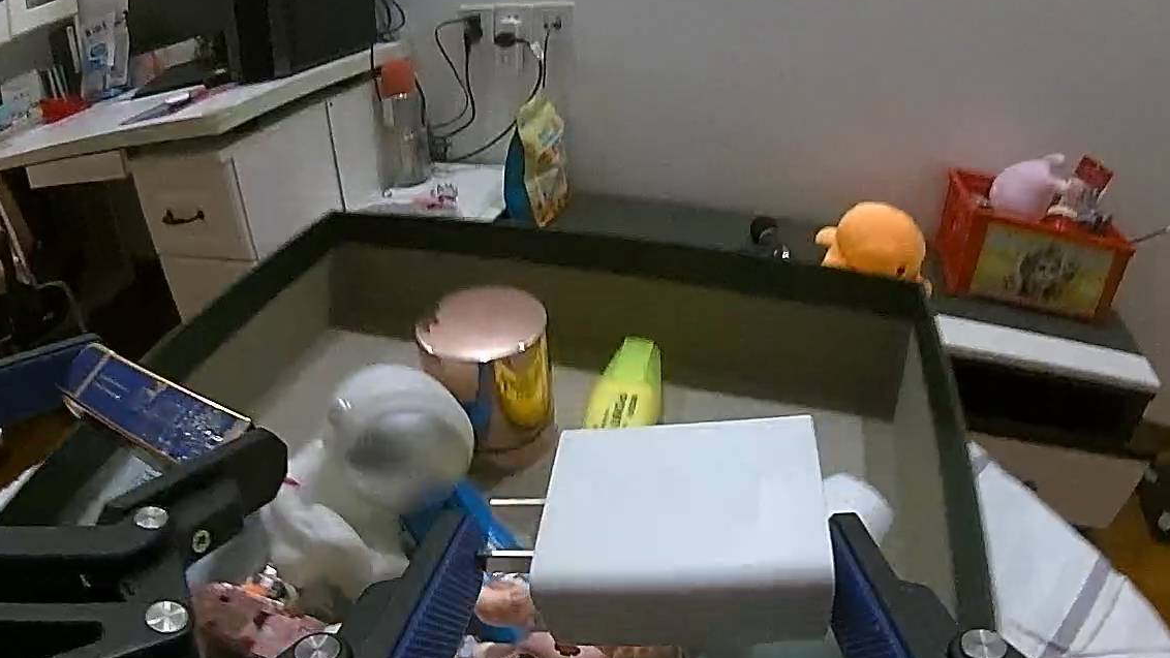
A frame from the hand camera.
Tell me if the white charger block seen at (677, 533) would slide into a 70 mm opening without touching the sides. yep
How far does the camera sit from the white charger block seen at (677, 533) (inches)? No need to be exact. approximately 4 in
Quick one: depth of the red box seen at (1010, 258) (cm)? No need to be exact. approximately 90 cm
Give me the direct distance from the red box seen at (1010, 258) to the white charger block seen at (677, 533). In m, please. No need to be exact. approximately 1.01 m
